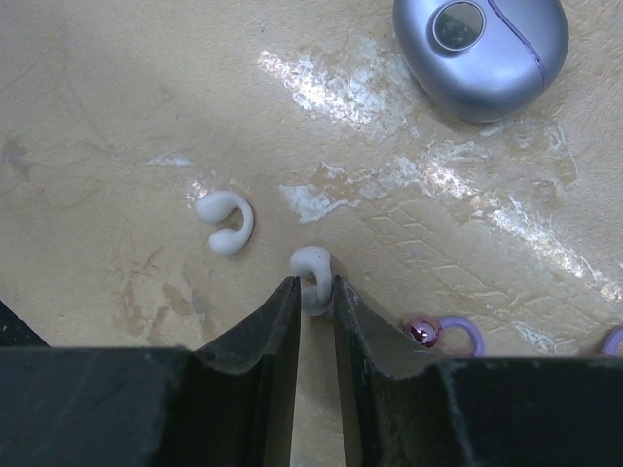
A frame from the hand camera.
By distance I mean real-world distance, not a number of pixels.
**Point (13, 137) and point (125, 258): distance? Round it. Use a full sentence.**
The distance separating point (13, 137) and point (125, 258) is roughly 9 cm.

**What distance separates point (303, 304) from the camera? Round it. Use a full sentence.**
The camera is separated from point (303, 304) by 16 cm.

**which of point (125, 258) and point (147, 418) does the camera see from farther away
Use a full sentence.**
As for point (125, 258) and point (147, 418), the farther away is point (125, 258).

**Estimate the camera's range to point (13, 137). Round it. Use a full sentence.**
The z-distance from the camera to point (13, 137) is 20 cm.

